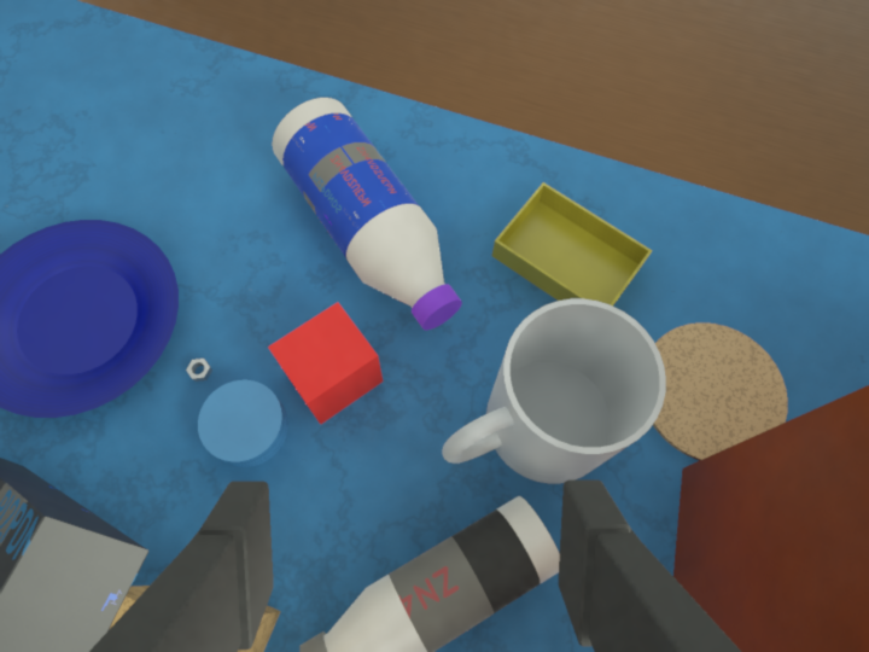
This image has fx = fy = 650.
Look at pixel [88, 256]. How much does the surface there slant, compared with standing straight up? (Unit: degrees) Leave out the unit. 60
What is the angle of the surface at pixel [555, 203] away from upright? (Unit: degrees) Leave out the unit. 1
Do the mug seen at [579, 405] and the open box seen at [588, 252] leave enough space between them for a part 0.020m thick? Yes
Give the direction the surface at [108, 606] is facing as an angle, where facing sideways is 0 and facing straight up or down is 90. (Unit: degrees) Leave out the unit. 45
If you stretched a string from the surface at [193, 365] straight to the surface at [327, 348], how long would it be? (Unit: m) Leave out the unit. 0.104
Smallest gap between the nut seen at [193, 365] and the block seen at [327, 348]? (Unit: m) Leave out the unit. 0.048
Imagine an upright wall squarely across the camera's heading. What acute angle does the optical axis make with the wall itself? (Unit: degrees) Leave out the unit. 22
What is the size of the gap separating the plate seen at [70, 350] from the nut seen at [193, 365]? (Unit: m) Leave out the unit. 0.018
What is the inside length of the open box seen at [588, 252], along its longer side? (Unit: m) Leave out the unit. 0.085
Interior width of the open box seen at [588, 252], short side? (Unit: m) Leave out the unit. 0.056
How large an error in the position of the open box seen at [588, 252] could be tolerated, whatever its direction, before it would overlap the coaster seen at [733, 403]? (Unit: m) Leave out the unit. 0.036
